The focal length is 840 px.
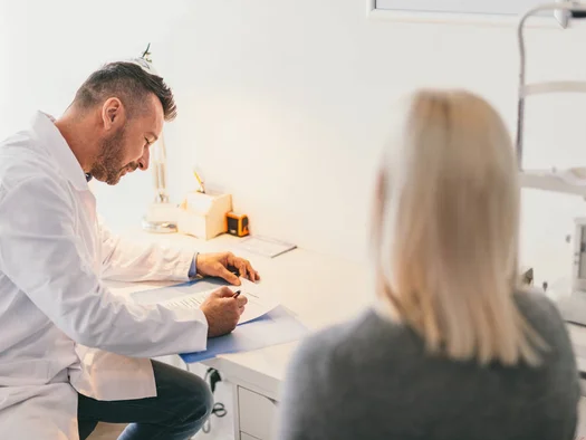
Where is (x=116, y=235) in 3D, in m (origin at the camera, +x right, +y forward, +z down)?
(-0.48, 2.28, 0.04)

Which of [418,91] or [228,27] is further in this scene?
[228,27]

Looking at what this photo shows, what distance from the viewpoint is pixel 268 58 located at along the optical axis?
2.33 metres

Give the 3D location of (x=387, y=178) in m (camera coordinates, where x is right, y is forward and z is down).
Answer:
(0.12, 1.03, -0.05)

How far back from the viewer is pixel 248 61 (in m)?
2.38

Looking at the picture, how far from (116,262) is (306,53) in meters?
0.74

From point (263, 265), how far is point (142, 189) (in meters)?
0.74

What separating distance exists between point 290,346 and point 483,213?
0.86m

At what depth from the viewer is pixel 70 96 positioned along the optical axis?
2.92 metres

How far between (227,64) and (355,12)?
472 millimetres

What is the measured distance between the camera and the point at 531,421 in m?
1.03

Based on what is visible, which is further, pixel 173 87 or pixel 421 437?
pixel 173 87

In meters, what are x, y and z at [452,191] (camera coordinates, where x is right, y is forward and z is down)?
(0.19, 1.00, -0.03)

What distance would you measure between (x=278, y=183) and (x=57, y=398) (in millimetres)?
928

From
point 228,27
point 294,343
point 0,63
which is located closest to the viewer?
point 294,343

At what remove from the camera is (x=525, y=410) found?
1.02m

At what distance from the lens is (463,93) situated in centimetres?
104

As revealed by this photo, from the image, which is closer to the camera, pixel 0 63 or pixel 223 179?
pixel 223 179

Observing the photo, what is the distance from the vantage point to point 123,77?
6.15ft

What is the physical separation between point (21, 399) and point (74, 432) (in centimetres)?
13

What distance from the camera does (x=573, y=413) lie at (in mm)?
1076

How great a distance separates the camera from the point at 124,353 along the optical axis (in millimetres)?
1743

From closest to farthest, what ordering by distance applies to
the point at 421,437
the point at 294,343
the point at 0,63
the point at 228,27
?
the point at 421,437
the point at 294,343
the point at 228,27
the point at 0,63
